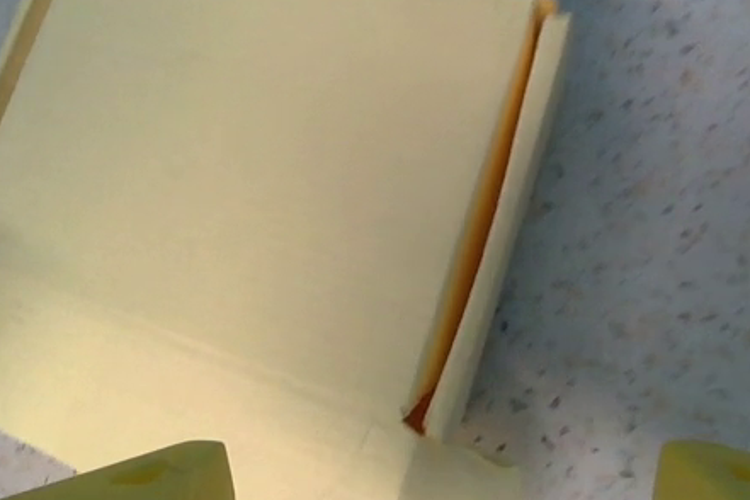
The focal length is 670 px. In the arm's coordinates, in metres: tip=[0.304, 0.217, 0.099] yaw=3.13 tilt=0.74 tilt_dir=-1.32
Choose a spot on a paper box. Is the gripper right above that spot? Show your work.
Paper box: pixel (228, 221)
Going straight down, the gripper lands at: (519, 438)
Offset right in the picture: about -0.064 m
Offset up in the picture: about 0.052 m
Picture right, in the arm's axes = (cos(yaw), sin(yaw)) = (cos(3.13), sin(3.13)) = (-1.000, 0.012)
Picture up, in the arm's axes = (-sin(yaw), cos(yaw)) = (-0.012, -1.000)
Move = offset right * picture right + offset up * picture up = -0.064 * (-1.000, 0.012) + 0.052 * (-0.012, -1.000) = (0.063, -0.053) m
Goal = tip + move = (0.304, 0.217) + (0.063, -0.053) = (0.367, 0.164) m
Length of the move = sqrt(0.063^2 + (-0.053)^2) = 0.082 m
Lined up (within 0.02 m)? 0.082 >= 0.02, so no
